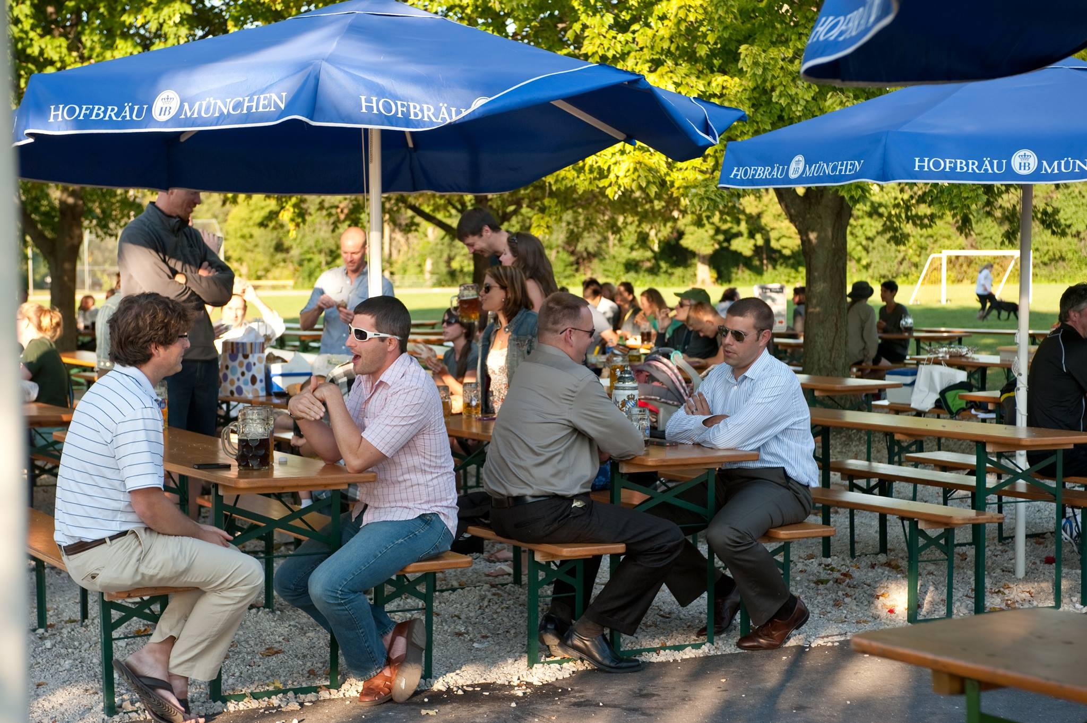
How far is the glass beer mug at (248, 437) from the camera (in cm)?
467.2
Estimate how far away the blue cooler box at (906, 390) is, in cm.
1192.2
